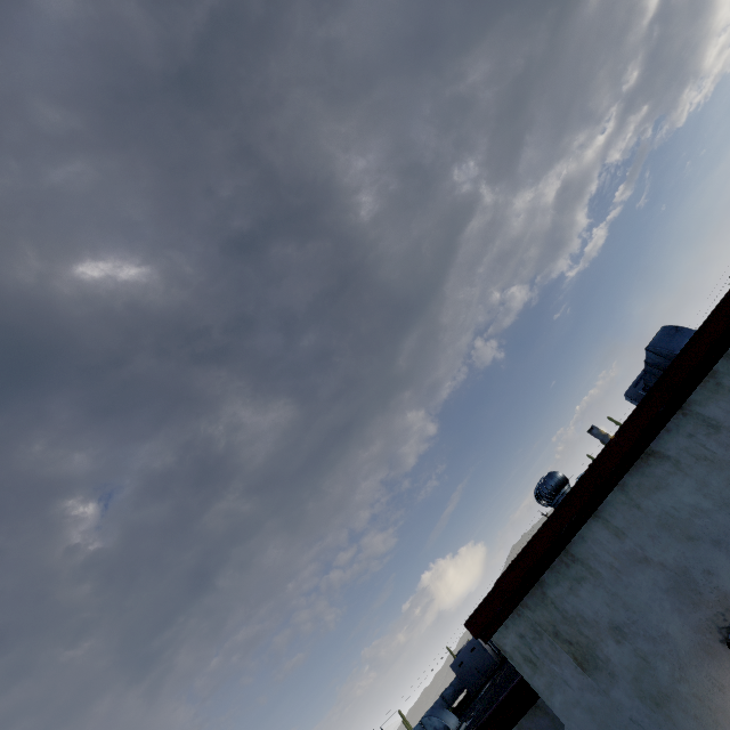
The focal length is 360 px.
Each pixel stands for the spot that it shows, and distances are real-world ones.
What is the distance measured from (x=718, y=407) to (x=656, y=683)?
2367mm

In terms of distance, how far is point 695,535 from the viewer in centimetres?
307

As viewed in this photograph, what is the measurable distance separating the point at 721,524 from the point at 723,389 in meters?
1.11

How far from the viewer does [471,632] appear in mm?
3855

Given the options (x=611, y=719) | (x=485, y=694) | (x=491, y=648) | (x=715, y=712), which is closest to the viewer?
(x=715, y=712)

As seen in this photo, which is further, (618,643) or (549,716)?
(549,716)

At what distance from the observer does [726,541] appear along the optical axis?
9.71 ft

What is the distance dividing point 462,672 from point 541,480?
31.0 feet

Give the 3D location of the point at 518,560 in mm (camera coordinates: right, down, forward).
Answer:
(1565, 1995, 3723)

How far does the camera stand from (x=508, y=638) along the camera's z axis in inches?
147

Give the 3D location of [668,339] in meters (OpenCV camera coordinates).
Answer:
(4.50, -0.38, 5.40)

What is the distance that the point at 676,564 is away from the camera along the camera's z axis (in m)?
3.10

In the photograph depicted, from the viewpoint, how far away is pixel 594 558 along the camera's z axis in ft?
11.3

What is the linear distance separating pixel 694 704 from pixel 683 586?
85 centimetres

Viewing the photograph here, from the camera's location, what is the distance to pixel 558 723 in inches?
181

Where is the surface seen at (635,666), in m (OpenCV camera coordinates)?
(2.32, 2.59, 3.13)

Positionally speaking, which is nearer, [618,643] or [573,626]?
[618,643]

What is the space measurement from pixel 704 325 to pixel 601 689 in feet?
11.0

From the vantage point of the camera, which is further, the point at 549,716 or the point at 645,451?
the point at 549,716

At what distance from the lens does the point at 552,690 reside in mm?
3432

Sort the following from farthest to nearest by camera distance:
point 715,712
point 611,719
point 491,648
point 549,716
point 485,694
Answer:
point 491,648
point 485,694
point 549,716
point 611,719
point 715,712

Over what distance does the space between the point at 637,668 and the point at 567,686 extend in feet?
2.09

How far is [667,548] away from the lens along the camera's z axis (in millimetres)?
3154
